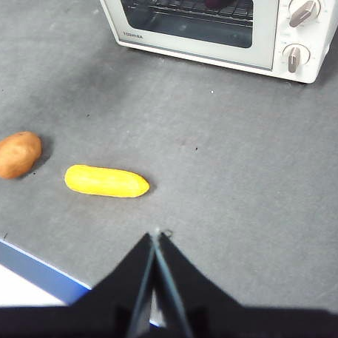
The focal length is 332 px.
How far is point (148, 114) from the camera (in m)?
0.581
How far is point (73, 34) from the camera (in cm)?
72.2
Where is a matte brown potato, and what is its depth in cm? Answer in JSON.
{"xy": [13, 155], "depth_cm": 53.4}
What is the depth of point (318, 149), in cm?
48.4
